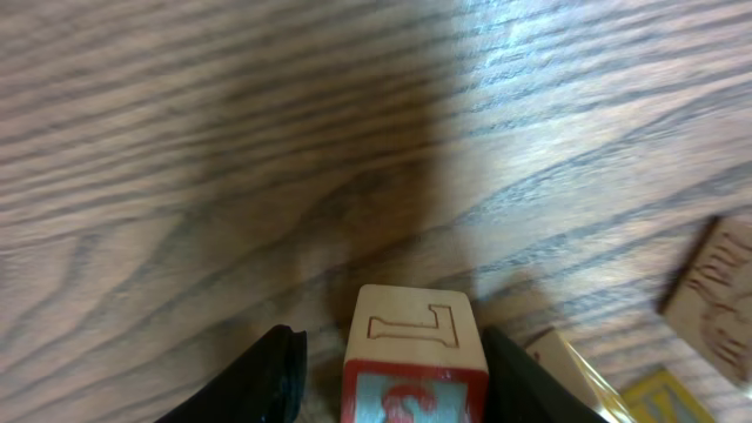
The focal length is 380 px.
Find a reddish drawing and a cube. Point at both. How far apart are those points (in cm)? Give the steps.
Reddish drawing: pixel (440, 333), depth ≈ 8.6 cm
Cube: pixel (416, 369), depth ≈ 7.6 cm
Difference in the image plane ≈ 0.8 cm
Depth difference = 8.6 - 7.6 = 1.0 cm
Straight-line distance = sqrt(difference in the image plane^2 + depth difference^2) = sqrt(0.8^2 + 1.0^2) = 1.3 cm
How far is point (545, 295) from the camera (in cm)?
10.3
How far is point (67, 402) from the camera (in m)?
0.129
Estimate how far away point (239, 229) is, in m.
0.104
